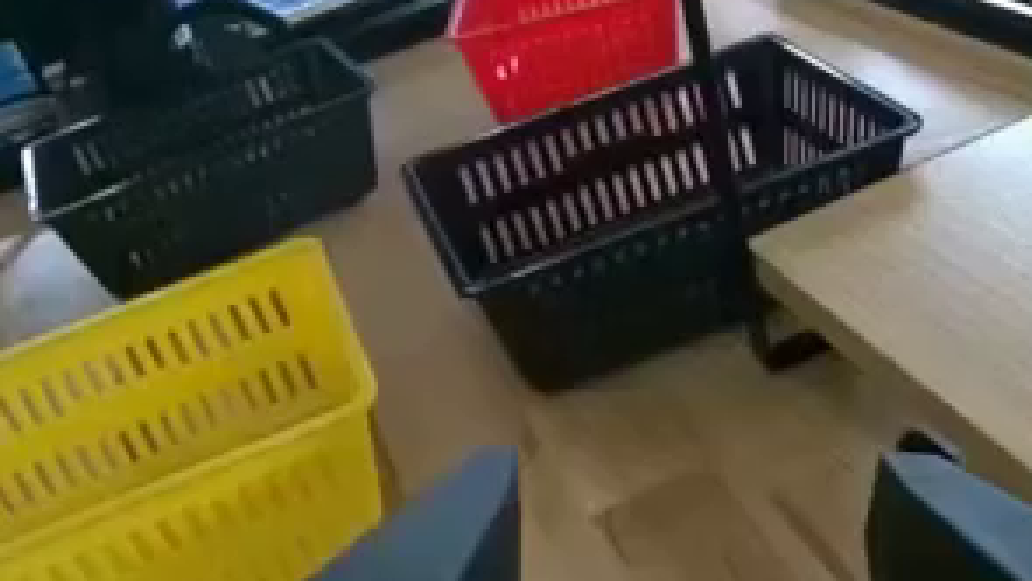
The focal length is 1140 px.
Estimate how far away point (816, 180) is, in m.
0.373
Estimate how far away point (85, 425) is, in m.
0.374
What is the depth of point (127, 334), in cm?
37.2
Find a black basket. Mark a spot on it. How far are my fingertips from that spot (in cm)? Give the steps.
Where the fingertips would meet: pixel (702, 490), depth ~ 10.9 cm
Black basket: pixel (173, 183), depth ~ 47.1 cm
Ahead = object depth - fingertip depth = 47.1 - 10.9 = 36.2 cm
Right of the fingertips ~ -18.4 cm
Down from the fingertips ~ -6.5 cm
Straight-line distance = sqrt(ahead**2 + right**2 + down**2) = sqrt(36.2**2 + (-18.4)**2 + (-6.5)**2) = 41.1 cm
